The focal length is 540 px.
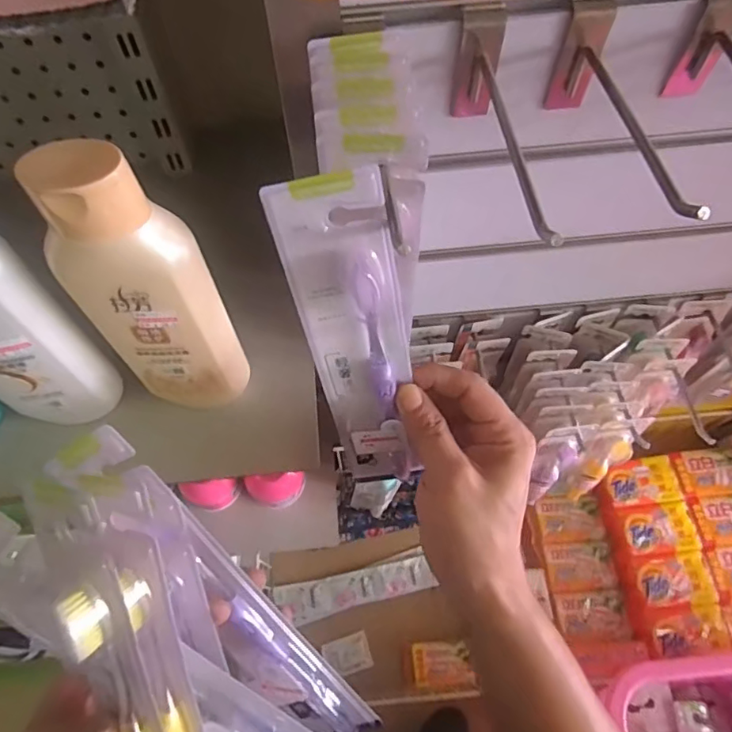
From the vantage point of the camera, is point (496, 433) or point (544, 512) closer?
point (496, 433)

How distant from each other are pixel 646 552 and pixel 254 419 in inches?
26.93

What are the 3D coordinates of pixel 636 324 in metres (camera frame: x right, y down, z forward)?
(0.290, -0.047, 0.584)

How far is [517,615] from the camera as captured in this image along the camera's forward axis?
29.5cm

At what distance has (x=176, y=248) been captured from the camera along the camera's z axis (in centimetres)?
26.3

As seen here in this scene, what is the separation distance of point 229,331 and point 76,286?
9.6 cm

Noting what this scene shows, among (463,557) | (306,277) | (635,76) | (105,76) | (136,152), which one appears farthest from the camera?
(136,152)

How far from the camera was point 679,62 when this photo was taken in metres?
0.315

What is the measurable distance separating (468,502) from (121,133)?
478 mm

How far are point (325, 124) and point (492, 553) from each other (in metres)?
0.234

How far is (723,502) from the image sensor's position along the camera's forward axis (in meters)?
0.843

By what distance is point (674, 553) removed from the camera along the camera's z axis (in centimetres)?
81.6

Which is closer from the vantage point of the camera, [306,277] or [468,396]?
[306,277]

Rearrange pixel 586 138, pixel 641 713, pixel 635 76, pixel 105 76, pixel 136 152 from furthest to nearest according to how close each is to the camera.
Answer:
pixel 641 713, pixel 136 152, pixel 105 76, pixel 586 138, pixel 635 76

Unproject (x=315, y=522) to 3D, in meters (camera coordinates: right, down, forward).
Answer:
(-0.061, 0.184, 0.651)

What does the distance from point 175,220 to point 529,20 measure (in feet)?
0.720

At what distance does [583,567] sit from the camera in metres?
0.838

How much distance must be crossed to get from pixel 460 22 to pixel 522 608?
318 mm

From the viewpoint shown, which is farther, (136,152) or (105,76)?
(136,152)

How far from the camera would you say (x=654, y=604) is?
0.783 m

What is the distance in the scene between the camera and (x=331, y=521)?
25.51 inches

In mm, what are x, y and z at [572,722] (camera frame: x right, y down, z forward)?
(107, 185, 299)

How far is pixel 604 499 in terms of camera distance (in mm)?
853
